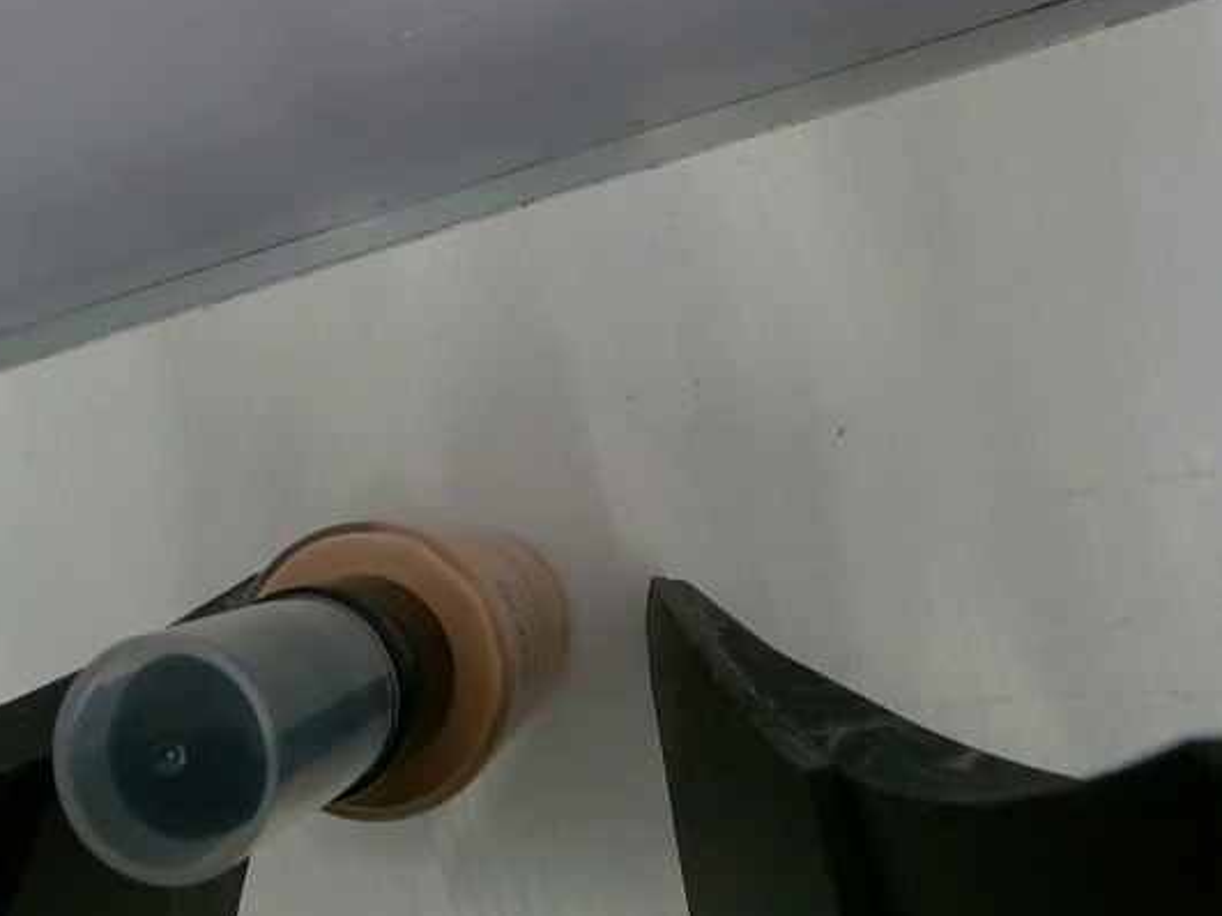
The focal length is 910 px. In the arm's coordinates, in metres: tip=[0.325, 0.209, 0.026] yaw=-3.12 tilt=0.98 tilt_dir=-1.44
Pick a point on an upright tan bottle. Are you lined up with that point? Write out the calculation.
Upright tan bottle: pixel (482, 629)
Spot straight below the gripper: (465, 598)
Offset right in the picture: about 0.010 m
Offset up in the picture: about -0.002 m
Picture right, in the arm's axes = (cos(yaw), sin(yaw)) = (cos(-3.12), sin(-3.12)) = (-1.000, -0.022)
Picture up, in the arm's axes = (-sin(yaw), cos(yaw)) = (0.022, -1.000)
Move = offset right * picture right + offset up * picture up = 0.010 * (-1.000, -0.022) + (-0.002) * (0.022, -1.000) = (-0.010, 0.002) m
Goal = tip + move = (0.325, 0.209) + (-0.010, 0.002) = (0.315, 0.211) m
Length of the move = sqrt((-0.010)^2 + 0.002^2) = 0.010 m
Lined up (within 0.02 m)? 0.010 < 0.02, so yes
